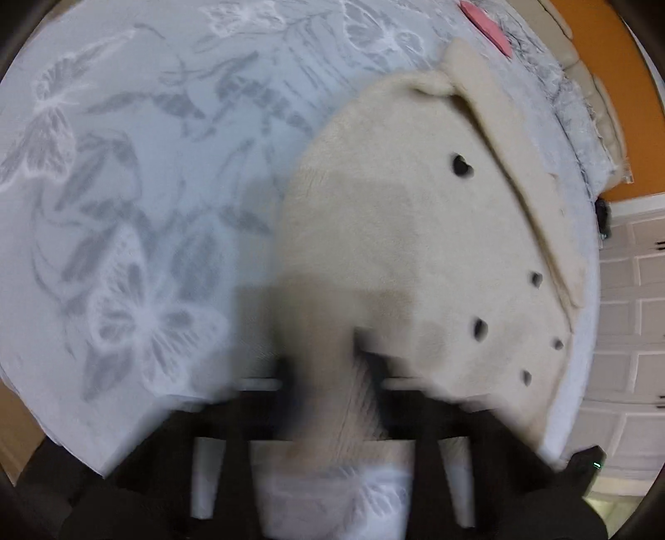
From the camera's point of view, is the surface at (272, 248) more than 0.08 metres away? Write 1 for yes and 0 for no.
1
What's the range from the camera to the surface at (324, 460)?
I'd estimate 0.118 metres.
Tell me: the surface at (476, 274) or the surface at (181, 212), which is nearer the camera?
That would be the surface at (181, 212).
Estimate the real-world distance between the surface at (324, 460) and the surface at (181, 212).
I'd say 0.151 metres.
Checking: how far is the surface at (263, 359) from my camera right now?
Somewhere near 0.113 metres.
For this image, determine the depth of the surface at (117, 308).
It's 0.084 metres away.
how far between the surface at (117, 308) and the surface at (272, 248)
Around 0.081 metres, point to point.
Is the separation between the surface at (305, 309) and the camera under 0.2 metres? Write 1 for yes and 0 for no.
1
